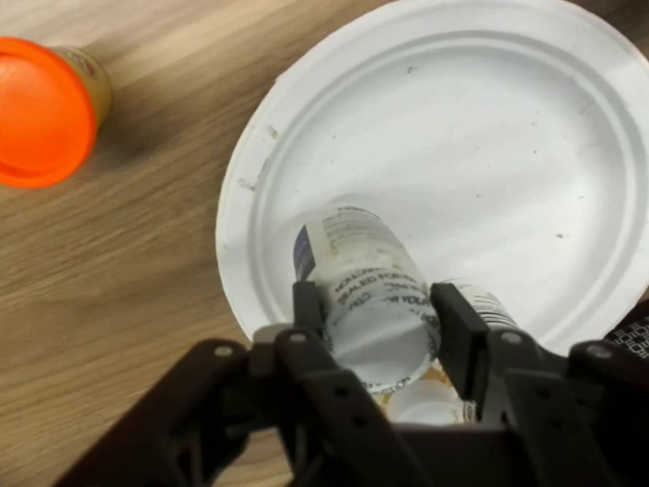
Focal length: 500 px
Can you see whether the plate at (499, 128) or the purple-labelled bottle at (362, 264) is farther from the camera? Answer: The plate is deeper.
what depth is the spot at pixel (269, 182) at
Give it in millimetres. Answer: 229 millimetres, roughly.
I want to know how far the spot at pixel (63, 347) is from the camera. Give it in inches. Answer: It's 10.5 inches away.
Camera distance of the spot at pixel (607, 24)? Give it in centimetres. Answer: Its depth is about 20.5 centimetres.
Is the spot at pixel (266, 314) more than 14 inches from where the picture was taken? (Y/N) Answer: N
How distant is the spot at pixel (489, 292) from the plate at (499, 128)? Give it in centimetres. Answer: Roughly 8.6 centimetres in a straight line.
